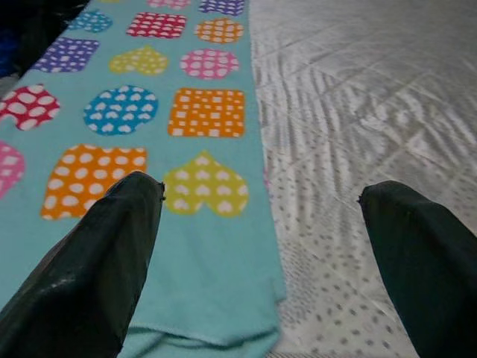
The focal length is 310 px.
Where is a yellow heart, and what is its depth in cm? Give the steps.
Position in the image: (201, 182)
Edges: (164, 181), (247, 186)
Size in pixels = √((247 - 164)² + (186 - 181)²) = 83 px
True size ≈ 12.5 cm
Distance from the camera = focal length × true size / size in pixels = 310 × 12.5 / 83 = 46.7 cm
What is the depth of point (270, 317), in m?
0.33
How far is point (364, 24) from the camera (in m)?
0.88
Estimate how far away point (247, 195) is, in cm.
45.0
